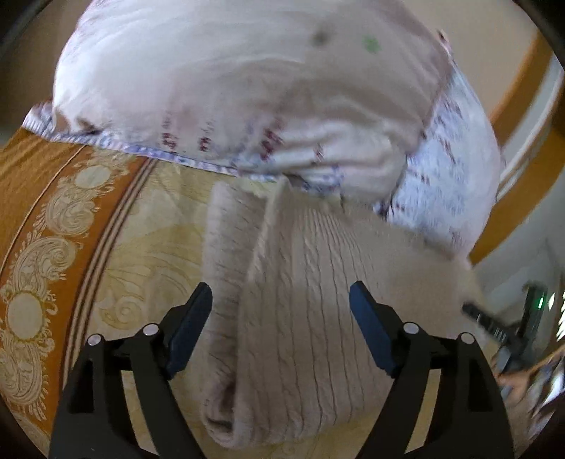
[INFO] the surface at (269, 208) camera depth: 8.3 in.
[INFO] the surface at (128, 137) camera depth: 6.7 in.
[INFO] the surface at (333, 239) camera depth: 9.3 in.
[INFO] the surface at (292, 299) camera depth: 6.5 in.
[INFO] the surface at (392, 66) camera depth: 6.8 in.
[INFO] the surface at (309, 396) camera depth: 4.6 in.
